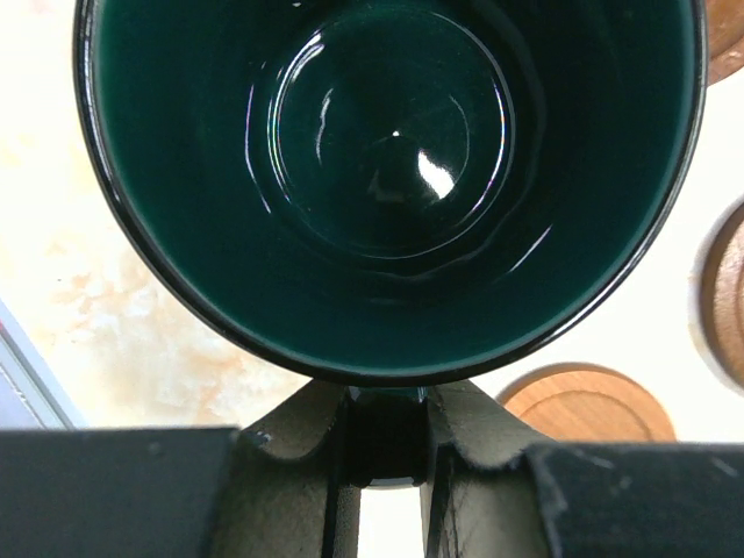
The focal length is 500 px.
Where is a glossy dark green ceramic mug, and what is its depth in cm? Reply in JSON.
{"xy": [392, 167], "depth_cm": 14.1}
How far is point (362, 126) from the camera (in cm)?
14.0
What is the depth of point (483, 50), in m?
0.132
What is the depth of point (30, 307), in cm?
23.7
